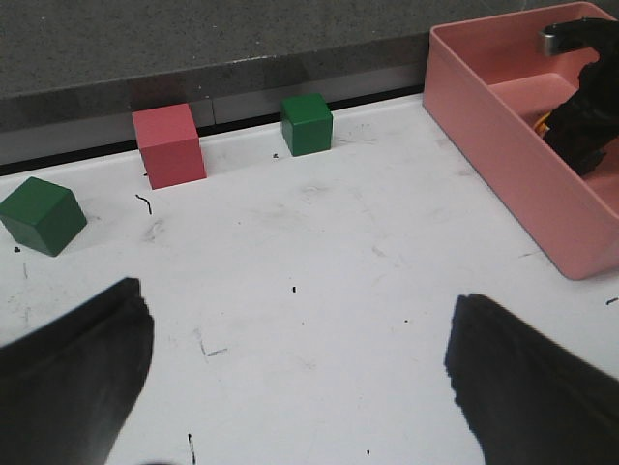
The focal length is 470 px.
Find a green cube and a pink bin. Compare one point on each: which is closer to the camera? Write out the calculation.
Green cube: at (42, 215), depth ≈ 42.8 cm
Pink bin: at (478, 89), depth ≈ 49.5 cm
Comparison: 42.8 < 49.5
Closer: green cube
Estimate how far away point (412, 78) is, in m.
0.63
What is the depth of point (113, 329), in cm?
9.0
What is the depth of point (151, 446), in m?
0.35
